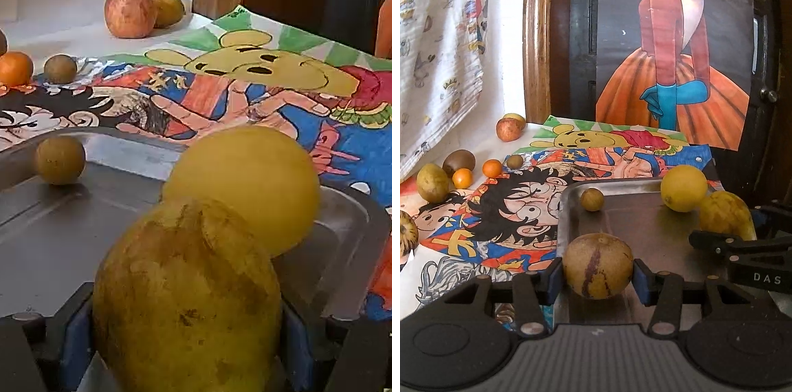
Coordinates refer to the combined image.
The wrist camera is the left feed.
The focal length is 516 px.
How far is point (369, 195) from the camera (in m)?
0.223
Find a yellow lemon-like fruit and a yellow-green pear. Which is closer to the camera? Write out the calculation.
Yellow lemon-like fruit: pixel (243, 187), depth ≈ 18.0 cm
Yellow-green pear: pixel (189, 314), depth ≈ 10.1 cm
Comparison: 10.1 < 18.0
Answer: yellow-green pear
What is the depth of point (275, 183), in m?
0.179
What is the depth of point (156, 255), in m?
0.108
